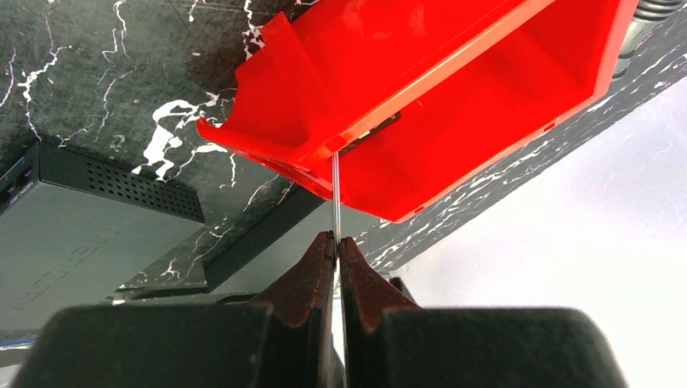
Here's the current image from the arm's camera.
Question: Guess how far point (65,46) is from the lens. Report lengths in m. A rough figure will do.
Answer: around 0.14 meters

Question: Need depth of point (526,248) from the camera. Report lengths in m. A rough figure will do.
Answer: around 0.59 meters

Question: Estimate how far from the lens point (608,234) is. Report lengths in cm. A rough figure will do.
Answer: around 52 centimeters

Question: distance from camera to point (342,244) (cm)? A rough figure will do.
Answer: around 13 centimeters

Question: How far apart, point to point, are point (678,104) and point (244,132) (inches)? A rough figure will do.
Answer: around 24 inches

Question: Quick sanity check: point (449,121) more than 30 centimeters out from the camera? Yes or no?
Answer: no

